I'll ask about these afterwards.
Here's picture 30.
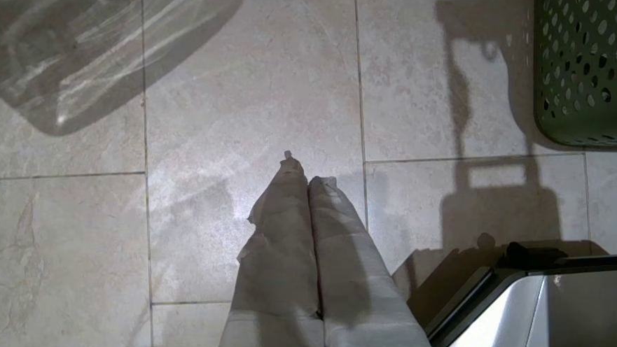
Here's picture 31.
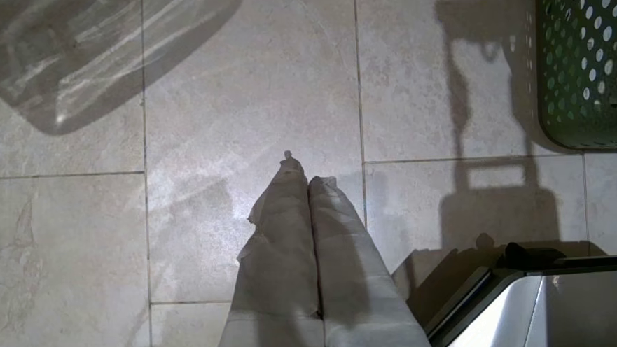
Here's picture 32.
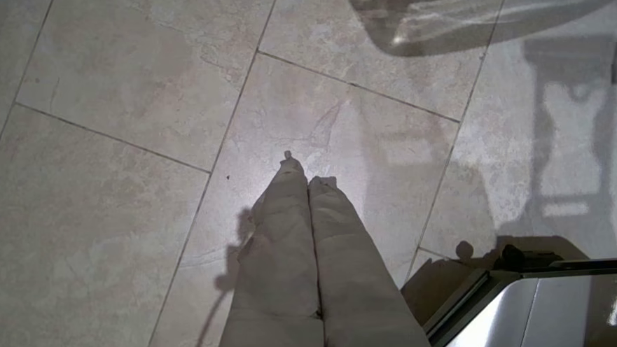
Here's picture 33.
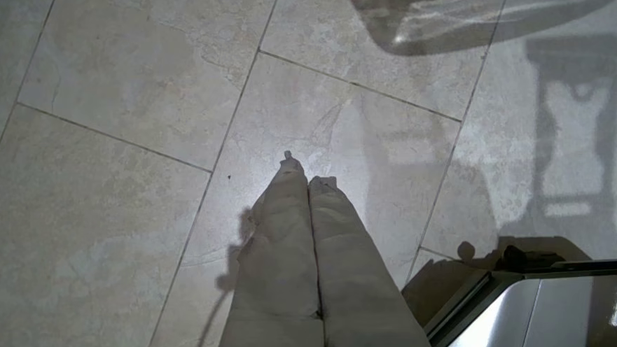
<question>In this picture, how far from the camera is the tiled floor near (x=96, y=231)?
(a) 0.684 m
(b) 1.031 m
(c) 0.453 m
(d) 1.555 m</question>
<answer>a</answer>
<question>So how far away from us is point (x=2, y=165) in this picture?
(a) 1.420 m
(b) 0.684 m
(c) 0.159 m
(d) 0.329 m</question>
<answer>b</answer>
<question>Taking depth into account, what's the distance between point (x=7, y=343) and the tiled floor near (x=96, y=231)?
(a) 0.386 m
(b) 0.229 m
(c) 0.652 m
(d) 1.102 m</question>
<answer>b</answer>
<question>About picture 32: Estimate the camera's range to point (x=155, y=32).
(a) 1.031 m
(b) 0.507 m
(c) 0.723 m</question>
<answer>c</answer>
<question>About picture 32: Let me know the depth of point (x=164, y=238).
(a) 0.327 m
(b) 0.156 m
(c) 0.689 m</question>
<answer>c</answer>
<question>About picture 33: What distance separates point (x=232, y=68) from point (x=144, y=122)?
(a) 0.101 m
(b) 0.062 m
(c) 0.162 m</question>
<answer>c</answer>
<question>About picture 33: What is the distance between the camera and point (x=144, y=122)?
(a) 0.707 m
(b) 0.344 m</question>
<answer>a</answer>
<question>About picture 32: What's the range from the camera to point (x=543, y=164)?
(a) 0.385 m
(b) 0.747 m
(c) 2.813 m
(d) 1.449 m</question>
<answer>b</answer>
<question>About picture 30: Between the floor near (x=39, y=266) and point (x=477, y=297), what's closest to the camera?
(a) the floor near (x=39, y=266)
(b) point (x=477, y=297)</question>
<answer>b</answer>
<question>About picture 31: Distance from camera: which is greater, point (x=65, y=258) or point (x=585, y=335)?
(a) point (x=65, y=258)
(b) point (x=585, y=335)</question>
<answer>a</answer>
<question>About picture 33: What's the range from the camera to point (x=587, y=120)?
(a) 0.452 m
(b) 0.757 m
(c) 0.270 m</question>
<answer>b</answer>
